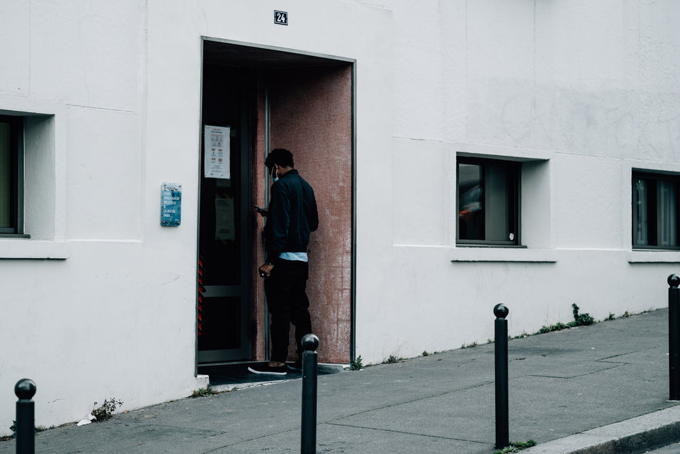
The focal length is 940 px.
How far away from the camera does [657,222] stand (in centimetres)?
1344

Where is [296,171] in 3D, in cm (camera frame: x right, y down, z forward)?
(-44, -56, 945)

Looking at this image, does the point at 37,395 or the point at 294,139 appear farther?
the point at 294,139

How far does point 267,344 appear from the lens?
1004 centimetres

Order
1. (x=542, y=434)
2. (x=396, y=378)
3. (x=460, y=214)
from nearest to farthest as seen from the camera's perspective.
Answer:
1. (x=542, y=434)
2. (x=396, y=378)
3. (x=460, y=214)

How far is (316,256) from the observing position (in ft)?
32.3

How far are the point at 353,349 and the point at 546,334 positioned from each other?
294 cm

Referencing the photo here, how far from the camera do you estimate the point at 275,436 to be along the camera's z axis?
6.65 m

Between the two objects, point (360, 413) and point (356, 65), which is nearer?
point (360, 413)

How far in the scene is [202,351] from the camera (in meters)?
9.81

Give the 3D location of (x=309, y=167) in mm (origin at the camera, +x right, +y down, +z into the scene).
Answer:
(-320, -626, 9922)

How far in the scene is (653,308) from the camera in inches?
502

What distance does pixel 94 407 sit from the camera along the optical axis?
7684mm

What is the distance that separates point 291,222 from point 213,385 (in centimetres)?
178

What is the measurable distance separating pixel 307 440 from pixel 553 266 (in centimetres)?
737

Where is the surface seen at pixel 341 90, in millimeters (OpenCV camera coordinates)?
(18, -1408, 9711)

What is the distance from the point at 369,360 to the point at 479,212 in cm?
270

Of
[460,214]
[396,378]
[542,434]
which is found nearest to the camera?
[542,434]

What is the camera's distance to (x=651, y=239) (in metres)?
13.3

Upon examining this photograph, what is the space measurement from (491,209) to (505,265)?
87 cm

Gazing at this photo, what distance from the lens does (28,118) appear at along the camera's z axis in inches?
304

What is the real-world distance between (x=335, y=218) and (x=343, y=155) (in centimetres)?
65
